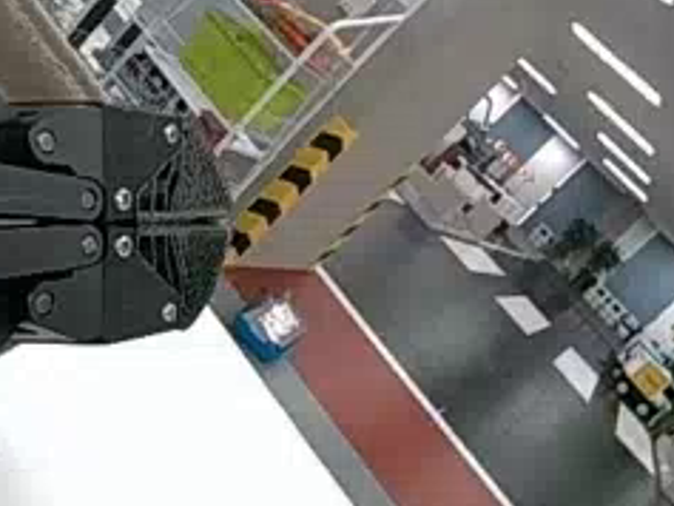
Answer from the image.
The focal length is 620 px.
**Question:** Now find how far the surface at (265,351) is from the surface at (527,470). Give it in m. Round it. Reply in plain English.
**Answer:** Around 2.1m.

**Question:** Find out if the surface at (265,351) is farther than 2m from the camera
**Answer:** yes

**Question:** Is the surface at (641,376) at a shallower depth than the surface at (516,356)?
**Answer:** no

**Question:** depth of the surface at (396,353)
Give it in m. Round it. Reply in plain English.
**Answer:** Its depth is about 3.5m.

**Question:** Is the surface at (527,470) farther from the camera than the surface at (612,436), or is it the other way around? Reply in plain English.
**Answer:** That would be the surface at (612,436).

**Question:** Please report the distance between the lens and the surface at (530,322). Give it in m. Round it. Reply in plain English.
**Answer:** It's roughly 7.2m from the lens.

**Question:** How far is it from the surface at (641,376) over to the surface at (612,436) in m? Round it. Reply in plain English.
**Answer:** 2.6m

